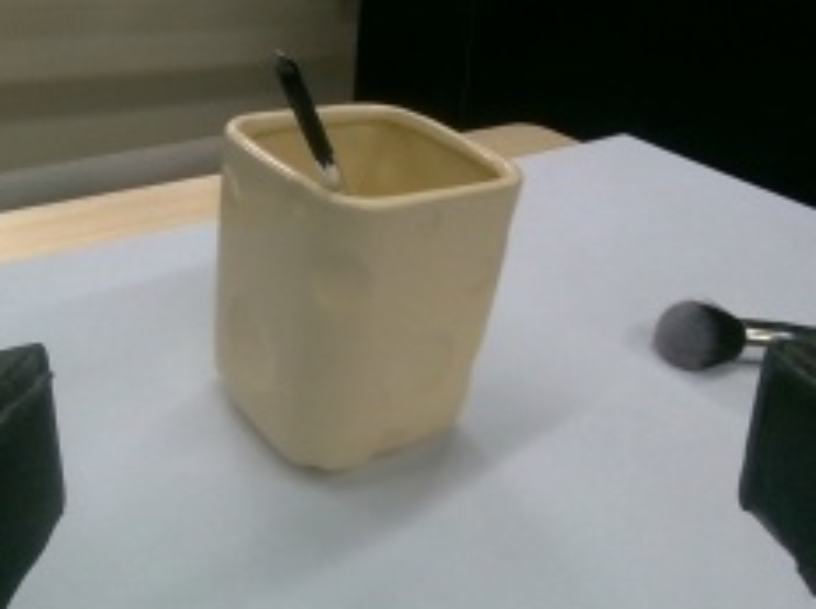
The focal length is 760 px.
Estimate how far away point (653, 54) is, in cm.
111.3
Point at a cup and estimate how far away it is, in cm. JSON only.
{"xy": [355, 278], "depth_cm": 22.3}
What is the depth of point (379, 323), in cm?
23.5
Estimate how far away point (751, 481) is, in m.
0.092
